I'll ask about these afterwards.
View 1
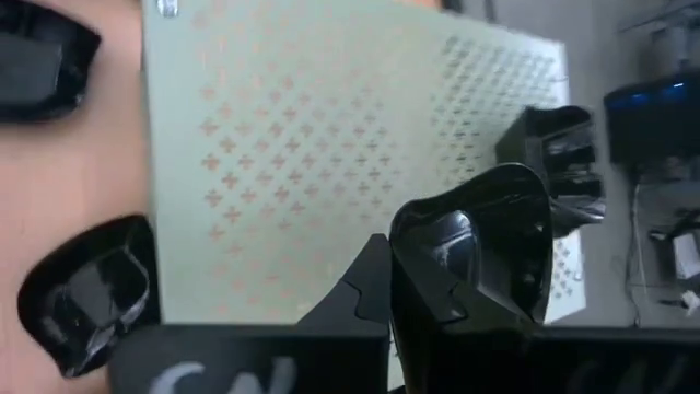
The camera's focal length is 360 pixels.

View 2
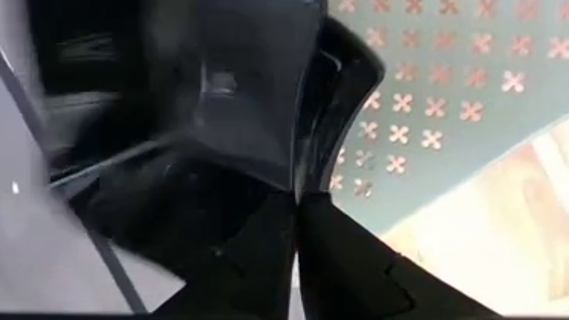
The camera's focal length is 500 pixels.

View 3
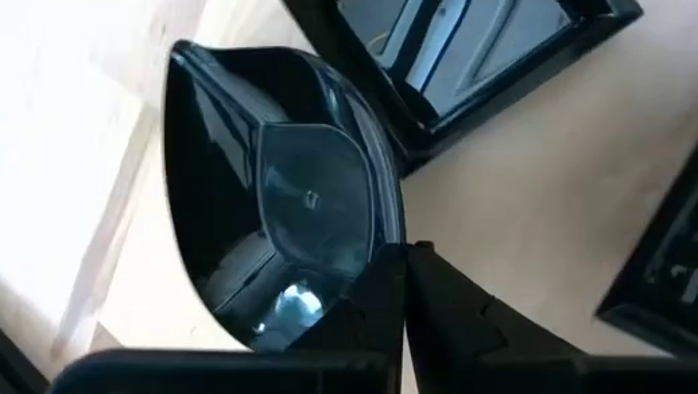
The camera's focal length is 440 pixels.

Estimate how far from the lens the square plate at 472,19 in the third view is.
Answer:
The camera is 4.2 inches from the square plate at 472,19 in the third view.
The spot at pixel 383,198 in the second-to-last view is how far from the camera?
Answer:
7.8 inches.
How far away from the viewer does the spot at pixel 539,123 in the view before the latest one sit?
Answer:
Estimated at 6.6 inches.
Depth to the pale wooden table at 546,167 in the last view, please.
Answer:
Roughly 4.3 inches from the viewpoint.
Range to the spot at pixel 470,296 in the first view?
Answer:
I'd say 2.6 inches.
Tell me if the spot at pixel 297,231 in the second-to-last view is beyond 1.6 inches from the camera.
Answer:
Yes.
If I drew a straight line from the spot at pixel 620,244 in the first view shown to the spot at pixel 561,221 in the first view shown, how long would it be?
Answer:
About 104.7 inches, straight-line.
